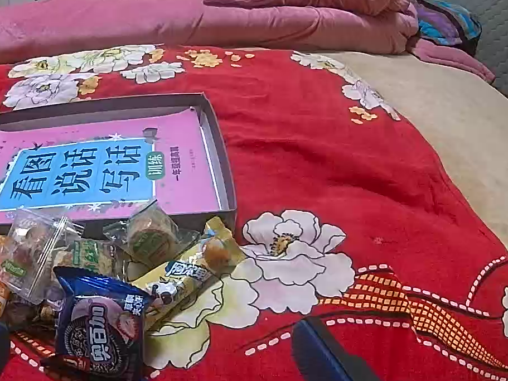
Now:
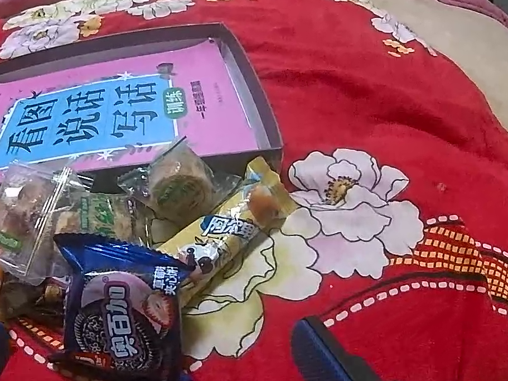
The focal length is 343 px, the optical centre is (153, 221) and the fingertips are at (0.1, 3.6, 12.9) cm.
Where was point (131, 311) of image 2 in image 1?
[107, 326]
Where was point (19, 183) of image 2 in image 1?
[26, 226]
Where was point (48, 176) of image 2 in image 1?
[49, 222]
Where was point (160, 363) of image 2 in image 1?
[127, 367]
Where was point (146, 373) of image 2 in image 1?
[116, 375]
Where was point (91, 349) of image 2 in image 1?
[75, 353]
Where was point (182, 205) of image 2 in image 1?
[151, 252]
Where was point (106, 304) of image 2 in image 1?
[89, 320]
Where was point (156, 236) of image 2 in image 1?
[130, 275]
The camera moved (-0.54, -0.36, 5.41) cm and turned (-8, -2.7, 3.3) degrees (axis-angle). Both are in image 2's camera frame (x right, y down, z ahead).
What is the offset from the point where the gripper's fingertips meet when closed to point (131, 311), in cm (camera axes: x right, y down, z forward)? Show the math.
In image 1: (107, 326)
Lens distortion: too large to triangulate
Depth by eye ≈ 13.8 cm
Right of the camera = (x - centre x) × depth / focal length = (131 - 153) × 13.8 / 343 = -0.9 cm
Down from the camera = (y - centre y) × depth / focal length = (311 - 221) × 13.8 / 343 = 3.6 cm
From the fingertips = (right, down, depth) - fingertips = (-0.9, 3.6, 13.8) - (0.1, 3.6, 12.9) = (-1.0, 0.0, 0.9) cm
Would closing now pinch that exact spot? maybe
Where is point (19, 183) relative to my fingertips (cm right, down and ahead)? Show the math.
In image 1: (26, 226)
Lens distortion: small
With the camera's turn undone = (26, 226) rotated by (8, 2.7, -3.3) degrees = (42, 185)
Parallax in x = 42 - 19 = 23 px
Pixels from centre = 42 - 153 = -111 px
Depth = (focal length × move right - pixels from centre × move ahead) / parallax = (343 × (-0.54) - (-111) × 5.41) / 23 = (-185.22 - (-600.51)) / 23 = 415.29 / 23 = 18.1 cm
Right of the camera ≈ -7.5 cm
Down from the camera ≈ -2.1 cm
From the fingertips = (right, down, depth) - fingertips = (-7.5, -2.1, 18.1) - (0.1, 3.6, 12.9) = (-7.6, -5.7, 5.2) cm
Would closing now pinch that exact spot? no
